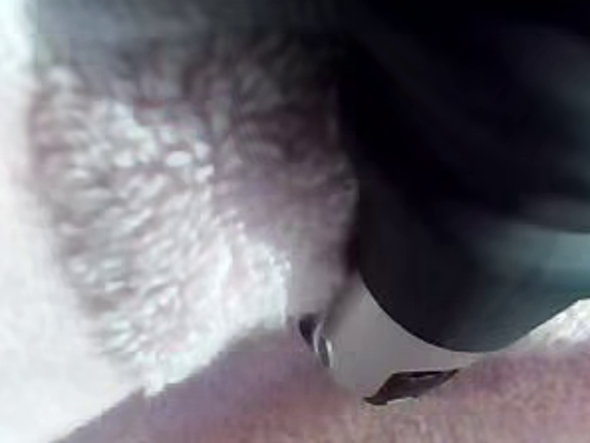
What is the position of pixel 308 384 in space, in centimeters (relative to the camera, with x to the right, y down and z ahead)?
(0.3, 3.5, 12.7)

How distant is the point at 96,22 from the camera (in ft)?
0.328

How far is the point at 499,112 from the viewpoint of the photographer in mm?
59

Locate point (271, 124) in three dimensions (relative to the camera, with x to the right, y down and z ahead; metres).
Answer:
(-0.004, -0.016, 0.103)

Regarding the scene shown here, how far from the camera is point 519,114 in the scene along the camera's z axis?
0.190ft

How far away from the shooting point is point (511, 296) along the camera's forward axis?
72 millimetres

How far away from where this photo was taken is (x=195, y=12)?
10.0 cm

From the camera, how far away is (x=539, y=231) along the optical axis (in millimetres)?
68

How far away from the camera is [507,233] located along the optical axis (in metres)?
0.069

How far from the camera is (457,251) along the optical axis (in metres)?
0.072

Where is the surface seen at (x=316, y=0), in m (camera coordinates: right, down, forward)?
(0.004, -0.034, 0.097)

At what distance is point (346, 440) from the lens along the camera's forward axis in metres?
0.117
